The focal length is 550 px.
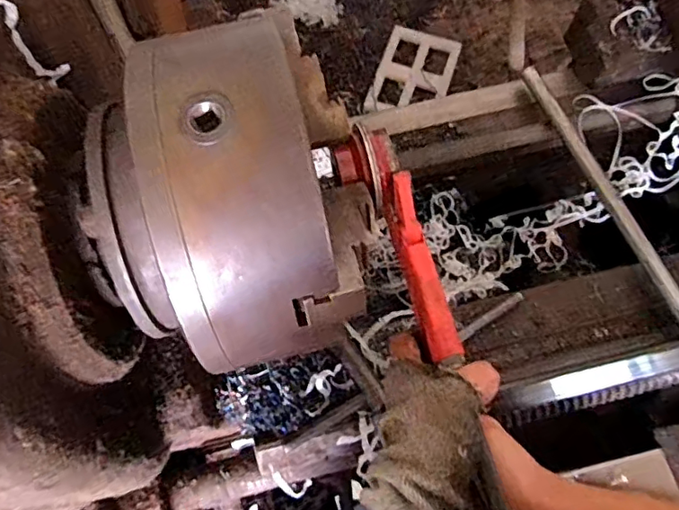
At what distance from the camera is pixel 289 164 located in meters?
0.303

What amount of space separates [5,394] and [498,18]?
1957 millimetres

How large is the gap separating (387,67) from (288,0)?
0.434 metres

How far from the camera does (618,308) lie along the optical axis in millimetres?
612

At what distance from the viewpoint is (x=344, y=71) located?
1.761 meters

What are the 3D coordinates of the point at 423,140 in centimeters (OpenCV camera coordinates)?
(10.5, -14.4, 69.3)

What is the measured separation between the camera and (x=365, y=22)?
1.854m

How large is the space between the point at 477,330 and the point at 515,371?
58 millimetres

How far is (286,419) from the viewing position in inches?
22.13

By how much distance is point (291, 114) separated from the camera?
0.996 feet

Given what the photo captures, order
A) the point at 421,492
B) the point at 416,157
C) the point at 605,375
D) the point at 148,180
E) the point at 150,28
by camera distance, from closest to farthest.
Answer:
the point at 148,180 < the point at 421,492 < the point at 416,157 < the point at 605,375 < the point at 150,28

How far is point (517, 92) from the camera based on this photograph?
731 mm

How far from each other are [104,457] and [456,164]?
513 millimetres

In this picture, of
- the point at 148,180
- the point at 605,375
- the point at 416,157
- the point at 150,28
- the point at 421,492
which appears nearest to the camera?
the point at 148,180

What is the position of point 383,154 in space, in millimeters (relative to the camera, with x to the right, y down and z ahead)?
(32, -75, 408)

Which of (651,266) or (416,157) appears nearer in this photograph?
(651,266)

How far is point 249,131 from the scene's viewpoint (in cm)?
30.3

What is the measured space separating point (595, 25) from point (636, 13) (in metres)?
0.049

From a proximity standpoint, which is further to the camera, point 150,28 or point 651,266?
point 150,28

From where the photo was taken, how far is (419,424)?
373 mm

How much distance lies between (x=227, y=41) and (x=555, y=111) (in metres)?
0.477

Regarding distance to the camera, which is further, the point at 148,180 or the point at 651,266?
the point at 651,266

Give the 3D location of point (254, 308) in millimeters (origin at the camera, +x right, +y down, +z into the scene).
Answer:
(-51, 31, 331)
